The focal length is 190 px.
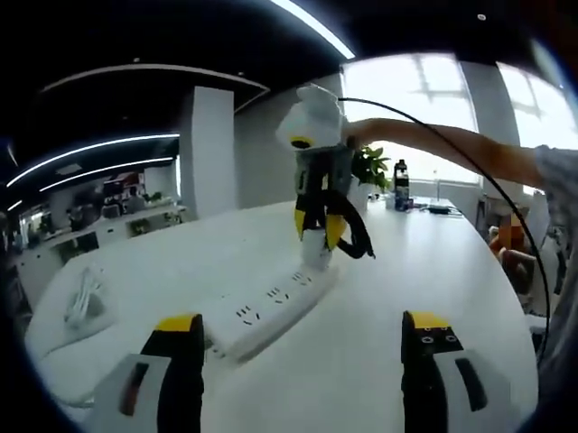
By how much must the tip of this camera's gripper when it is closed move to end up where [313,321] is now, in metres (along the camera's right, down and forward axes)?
(0.021, 0.059, 0.075)

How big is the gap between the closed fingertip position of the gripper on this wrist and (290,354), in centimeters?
7.7

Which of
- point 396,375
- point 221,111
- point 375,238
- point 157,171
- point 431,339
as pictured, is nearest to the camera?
point 431,339

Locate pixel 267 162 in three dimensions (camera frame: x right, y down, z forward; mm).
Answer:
(-525, -1114, 3190)

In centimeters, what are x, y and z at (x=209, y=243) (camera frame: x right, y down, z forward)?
(-25.2, 4.8, 50.7)

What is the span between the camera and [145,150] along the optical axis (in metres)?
3.446

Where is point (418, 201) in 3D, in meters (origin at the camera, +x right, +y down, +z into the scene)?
(0.724, -0.149, 0.974)

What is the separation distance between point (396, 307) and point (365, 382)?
0.386 feet

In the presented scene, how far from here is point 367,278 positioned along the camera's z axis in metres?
0.283

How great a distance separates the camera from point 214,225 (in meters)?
0.739

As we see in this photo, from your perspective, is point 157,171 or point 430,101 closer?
point 430,101

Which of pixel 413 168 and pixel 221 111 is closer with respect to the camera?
pixel 413 168

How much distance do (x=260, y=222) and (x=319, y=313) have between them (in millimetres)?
558

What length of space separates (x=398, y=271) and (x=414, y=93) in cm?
243.1

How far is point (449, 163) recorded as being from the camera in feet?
5.180

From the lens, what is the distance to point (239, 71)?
210.5 centimetres

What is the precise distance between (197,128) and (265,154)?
1306mm

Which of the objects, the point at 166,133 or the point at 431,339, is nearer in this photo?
the point at 431,339

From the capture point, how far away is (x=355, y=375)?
120 mm

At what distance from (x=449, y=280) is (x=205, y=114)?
3239mm

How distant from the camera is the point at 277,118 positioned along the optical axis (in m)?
2.849

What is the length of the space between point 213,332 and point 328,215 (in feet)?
0.637

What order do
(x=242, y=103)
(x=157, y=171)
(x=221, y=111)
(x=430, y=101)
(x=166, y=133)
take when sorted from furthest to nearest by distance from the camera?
(x=157, y=171) → (x=166, y=133) → (x=242, y=103) → (x=221, y=111) → (x=430, y=101)

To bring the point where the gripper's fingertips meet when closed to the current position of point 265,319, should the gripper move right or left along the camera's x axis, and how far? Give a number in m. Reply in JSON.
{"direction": "left", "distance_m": 0.030}

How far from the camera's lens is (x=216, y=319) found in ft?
0.525

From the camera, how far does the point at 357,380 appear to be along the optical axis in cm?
11.5

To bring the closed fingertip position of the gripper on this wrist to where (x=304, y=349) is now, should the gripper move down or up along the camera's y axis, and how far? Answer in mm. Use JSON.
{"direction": "down", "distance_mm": 69}
